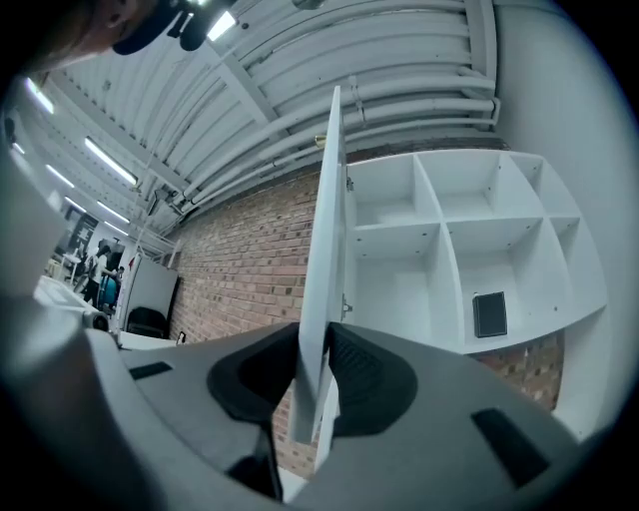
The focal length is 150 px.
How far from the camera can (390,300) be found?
0.508 metres

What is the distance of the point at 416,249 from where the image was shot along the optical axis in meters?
0.470

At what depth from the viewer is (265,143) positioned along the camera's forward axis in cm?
130.1

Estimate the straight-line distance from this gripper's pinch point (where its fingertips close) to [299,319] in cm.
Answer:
66.6

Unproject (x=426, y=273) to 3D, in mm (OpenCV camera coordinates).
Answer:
(390, 81, 482)

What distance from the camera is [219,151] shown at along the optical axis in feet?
4.701

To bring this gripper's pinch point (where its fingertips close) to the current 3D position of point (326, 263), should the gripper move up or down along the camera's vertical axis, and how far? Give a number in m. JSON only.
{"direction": "up", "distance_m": 0.044}

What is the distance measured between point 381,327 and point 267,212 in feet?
3.694

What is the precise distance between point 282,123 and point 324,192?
117.9 cm

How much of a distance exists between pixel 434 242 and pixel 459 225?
0.087m

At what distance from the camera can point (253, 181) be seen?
152.2 cm

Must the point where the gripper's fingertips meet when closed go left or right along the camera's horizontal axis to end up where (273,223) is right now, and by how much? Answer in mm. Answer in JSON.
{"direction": "left", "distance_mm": 341}

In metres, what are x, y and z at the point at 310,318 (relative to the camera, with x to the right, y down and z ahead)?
(-0.007, 0.045, 0.096)

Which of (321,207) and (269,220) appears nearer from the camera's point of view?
(321,207)

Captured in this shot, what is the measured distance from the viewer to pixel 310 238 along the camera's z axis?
88.2cm

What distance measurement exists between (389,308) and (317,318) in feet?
1.648

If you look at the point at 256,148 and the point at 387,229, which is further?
the point at 256,148

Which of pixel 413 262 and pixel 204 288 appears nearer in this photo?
pixel 413 262

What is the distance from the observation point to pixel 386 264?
0.566 metres

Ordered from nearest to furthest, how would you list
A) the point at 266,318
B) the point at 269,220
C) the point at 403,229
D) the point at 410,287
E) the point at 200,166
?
the point at 403,229 → the point at 410,287 → the point at 266,318 → the point at 269,220 → the point at 200,166

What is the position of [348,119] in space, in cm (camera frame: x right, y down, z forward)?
(19.5, -89.1, 81.4)

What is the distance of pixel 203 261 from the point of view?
1.345 meters

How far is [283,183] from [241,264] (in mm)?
798

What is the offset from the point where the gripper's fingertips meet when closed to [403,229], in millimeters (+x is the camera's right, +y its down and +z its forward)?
(238, -116, 277)

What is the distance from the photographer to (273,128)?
2.978ft

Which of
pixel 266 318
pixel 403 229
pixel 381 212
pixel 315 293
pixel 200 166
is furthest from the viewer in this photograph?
pixel 200 166

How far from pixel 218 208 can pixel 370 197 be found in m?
1.933
